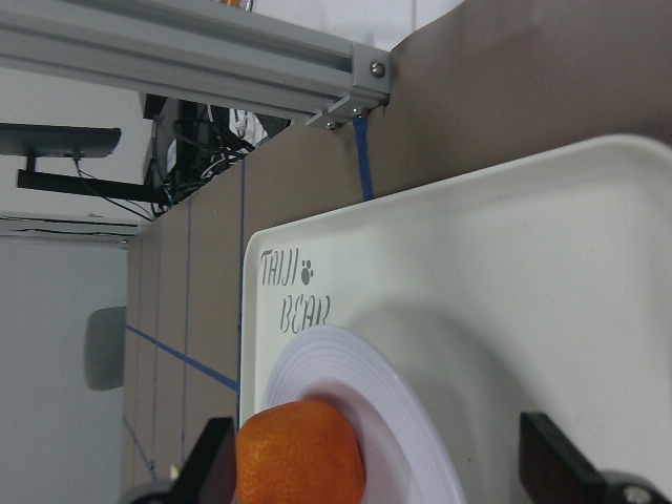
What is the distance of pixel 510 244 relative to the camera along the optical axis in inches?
8.05

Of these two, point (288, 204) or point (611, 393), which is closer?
point (611, 393)

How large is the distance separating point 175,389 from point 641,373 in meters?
0.719

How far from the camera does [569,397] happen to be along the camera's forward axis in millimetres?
178

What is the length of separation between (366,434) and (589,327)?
0.456 feet

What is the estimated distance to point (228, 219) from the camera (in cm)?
55.9

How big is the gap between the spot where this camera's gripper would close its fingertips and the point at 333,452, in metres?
0.109

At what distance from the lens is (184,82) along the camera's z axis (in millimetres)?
263

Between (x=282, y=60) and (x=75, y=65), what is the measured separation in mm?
103

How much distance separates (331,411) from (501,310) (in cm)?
11.9

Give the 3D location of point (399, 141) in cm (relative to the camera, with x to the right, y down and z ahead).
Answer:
(3.3, -6.2, 27.7)

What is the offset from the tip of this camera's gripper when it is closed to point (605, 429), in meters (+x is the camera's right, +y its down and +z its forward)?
(0.080, 0.002, 0.006)

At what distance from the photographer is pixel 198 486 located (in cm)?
11.0

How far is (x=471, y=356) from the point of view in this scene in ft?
0.727

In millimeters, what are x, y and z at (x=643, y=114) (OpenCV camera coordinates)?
(100, -45, 161)

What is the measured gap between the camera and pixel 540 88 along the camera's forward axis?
0.197 metres

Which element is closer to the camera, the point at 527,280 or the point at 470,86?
the point at 527,280

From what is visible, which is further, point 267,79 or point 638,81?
point 267,79

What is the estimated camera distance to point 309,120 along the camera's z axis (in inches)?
12.64

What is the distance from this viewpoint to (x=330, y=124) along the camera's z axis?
0.319 meters

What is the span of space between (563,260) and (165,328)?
0.791m

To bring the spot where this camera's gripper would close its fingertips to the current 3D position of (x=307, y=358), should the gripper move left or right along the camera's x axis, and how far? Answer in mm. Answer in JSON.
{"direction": "left", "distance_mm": 32}

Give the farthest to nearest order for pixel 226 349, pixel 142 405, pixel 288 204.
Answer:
pixel 142 405, pixel 226 349, pixel 288 204

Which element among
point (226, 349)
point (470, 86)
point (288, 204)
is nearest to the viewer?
point (470, 86)

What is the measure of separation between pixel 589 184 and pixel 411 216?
4.03 inches

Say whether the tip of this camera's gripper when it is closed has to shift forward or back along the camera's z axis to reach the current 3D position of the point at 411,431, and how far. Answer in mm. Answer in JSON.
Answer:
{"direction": "forward", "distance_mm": 43}

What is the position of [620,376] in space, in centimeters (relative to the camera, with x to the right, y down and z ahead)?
(9.3, 4.3, 16.3)
